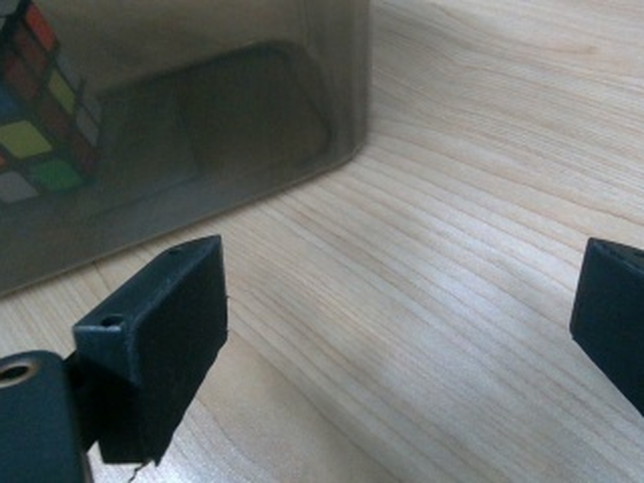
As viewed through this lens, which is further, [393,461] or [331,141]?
[331,141]

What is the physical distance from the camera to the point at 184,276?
0.080m

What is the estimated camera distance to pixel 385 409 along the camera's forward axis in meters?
0.123

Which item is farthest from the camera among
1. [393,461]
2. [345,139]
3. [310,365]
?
[345,139]

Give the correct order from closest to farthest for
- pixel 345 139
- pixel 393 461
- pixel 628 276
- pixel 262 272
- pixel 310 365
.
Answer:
pixel 628 276 < pixel 393 461 < pixel 310 365 < pixel 262 272 < pixel 345 139

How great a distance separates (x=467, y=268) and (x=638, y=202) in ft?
0.229

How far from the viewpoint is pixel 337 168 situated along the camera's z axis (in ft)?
0.607

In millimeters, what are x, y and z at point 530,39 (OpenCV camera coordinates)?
(110, -106, 221)

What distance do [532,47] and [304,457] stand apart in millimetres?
218

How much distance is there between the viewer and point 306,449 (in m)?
0.120

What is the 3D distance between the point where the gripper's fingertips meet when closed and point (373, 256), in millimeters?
44

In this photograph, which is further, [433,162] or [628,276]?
[433,162]

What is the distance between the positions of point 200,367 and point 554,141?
163 millimetres

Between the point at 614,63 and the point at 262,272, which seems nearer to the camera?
the point at 262,272

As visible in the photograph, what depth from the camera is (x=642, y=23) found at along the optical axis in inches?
8.49

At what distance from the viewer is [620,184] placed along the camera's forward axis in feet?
0.512

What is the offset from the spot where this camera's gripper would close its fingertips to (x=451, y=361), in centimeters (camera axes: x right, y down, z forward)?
(2.1, 2.7, 1.6)

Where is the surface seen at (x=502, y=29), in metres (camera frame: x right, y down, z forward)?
(0.098, -0.116, 0.230)

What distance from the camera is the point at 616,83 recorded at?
0.624 ft

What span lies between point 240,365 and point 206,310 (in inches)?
2.19

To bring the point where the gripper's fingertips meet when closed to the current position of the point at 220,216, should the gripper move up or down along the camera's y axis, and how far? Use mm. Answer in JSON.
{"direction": "up", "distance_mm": 19}

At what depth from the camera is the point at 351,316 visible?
142 millimetres

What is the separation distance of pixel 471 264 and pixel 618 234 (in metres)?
0.053

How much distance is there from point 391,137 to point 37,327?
0.154 m

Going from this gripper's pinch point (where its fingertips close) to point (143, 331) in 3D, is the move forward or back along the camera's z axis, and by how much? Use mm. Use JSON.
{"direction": "back", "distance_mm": 44}

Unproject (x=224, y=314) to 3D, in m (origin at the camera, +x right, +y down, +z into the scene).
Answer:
(-0.021, 0.016, 0.098)

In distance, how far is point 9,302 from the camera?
0.168m
